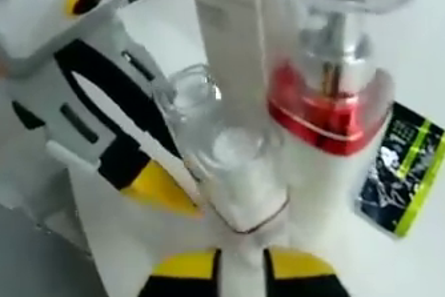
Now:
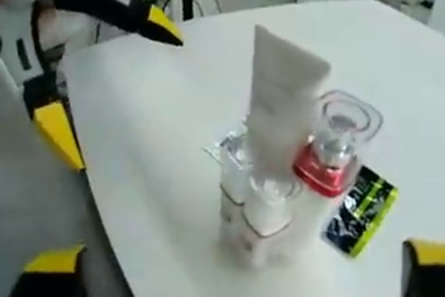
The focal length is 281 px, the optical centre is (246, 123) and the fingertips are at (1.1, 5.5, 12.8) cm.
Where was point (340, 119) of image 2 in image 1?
out of view
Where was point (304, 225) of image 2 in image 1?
[311, 202]
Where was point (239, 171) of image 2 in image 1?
[184, 126]
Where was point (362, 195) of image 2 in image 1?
[404, 145]
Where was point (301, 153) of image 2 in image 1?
[276, 81]
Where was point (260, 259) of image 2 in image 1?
[255, 263]
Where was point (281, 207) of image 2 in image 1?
[256, 177]
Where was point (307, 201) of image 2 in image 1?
[299, 163]
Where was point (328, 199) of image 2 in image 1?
[339, 155]
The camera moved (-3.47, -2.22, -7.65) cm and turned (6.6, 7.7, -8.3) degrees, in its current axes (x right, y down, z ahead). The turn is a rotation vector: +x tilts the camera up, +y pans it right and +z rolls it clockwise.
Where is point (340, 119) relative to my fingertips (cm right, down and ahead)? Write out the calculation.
Match in image 1: out of view, so can't triangulate
Estimated depth ≈ 14.5 cm
Right of the camera ≈ 5.1 cm
Down from the camera ≈ -0.2 cm
From the fingertips = (right, down, depth) - fingertips = (5.1, -0.2, 14.5) - (1.1, 5.5, 12.8) = (4.0, -5.7, 1.7) cm
Is that point where the fingertips would close? no
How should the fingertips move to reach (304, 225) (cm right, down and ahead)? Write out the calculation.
Match in image 1: (311, 202)
Lens distortion: small
With the camera's turn undone = (311, 202) rotated by (-6.6, -7.7, 8.3) degrees = (260, 242)
Shift in x = 260 - 304 = -44 px
Pixels from centre = 260 - 246 = 14 px
Depth = (focal length * move right - pixels from centre * move ahead) / shift = (281 * (-3.47) - 14 * (-7.65)) / (-44) = (-975.07 - (-107.1)) / (-44) = -867.97 / (-44) = 19.7 cm
Right of the camera ≈ 4.4 cm
Down from the camera ≈ 7.7 cm
From the fingertips = (right, down, depth) - fingertips = (4.4, 7.7, 19.7) - (1.1, 5.5, 12.8) = (3.3, 2.2, 6.9) cm
Is that point where the fingertips would close? no
